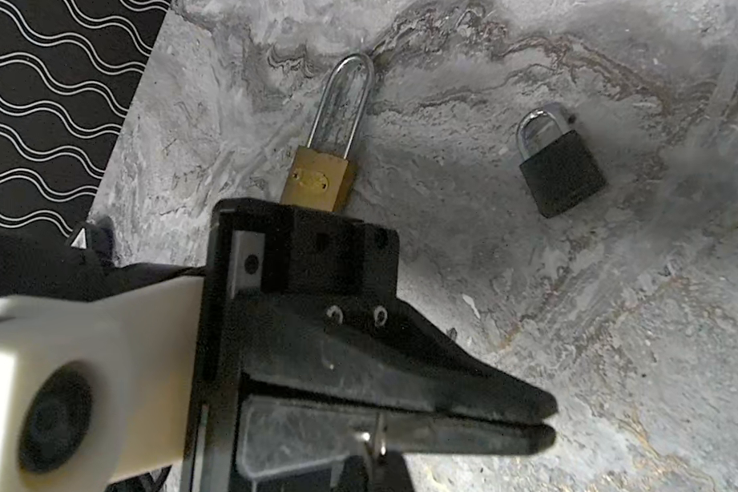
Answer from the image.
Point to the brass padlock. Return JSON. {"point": [321, 177]}
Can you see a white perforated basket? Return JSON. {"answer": false}
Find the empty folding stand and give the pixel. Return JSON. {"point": null}
